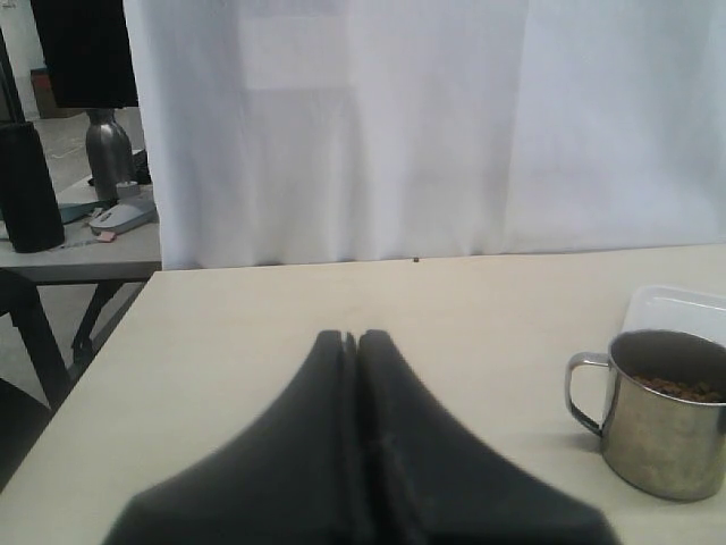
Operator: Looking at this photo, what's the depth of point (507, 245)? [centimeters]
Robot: Looks like 68 centimeters.
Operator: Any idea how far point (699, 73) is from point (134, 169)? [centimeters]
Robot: About 84 centimeters.
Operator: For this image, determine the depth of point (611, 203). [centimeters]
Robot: About 66 centimeters from the camera.
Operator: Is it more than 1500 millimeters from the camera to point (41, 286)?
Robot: no
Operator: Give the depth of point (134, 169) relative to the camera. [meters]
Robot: Estimated at 0.97 meters.
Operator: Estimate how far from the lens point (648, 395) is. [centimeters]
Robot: That's 33 centimeters.
